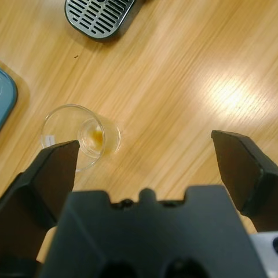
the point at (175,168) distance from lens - 25.5 cm
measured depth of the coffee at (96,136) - 26.6 cm
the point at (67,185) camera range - 10.1 cm
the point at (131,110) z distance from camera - 26.0 cm
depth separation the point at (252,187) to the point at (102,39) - 16.3 cm
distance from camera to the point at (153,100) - 25.5 cm
